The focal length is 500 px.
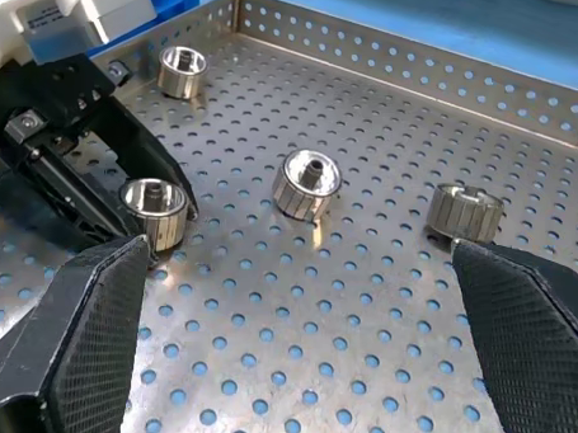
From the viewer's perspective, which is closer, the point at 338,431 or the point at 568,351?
the point at 568,351

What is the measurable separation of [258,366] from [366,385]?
0.046 metres

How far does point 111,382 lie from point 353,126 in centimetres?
29.9

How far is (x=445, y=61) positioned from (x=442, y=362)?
24.0 centimetres

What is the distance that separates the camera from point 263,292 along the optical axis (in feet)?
0.783

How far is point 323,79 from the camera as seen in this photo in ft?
1.309

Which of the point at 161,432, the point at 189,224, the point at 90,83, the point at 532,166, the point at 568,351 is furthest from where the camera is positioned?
the point at 532,166

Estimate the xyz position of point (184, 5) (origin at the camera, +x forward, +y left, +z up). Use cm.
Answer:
(40.0, 8.6, 17.4)

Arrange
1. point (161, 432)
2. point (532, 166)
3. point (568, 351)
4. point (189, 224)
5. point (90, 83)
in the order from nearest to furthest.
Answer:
point (568, 351), point (161, 432), point (90, 83), point (189, 224), point (532, 166)

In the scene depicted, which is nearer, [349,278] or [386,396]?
[386,396]

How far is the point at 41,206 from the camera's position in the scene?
256mm

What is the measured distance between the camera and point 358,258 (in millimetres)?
264

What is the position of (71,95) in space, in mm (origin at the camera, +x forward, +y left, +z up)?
(217, 99, 55)

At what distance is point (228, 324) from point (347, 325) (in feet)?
0.179

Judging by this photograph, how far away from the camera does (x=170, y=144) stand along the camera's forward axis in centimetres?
31.1

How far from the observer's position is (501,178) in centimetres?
33.1

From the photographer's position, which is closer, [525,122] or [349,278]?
[349,278]

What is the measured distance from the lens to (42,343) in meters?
0.063

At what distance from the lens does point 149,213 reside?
0.762 ft

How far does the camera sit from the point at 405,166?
32.7 centimetres

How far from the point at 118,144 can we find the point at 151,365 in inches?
4.69

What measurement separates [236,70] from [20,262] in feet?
0.758

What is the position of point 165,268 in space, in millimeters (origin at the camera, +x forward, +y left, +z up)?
(240, 60, -25)
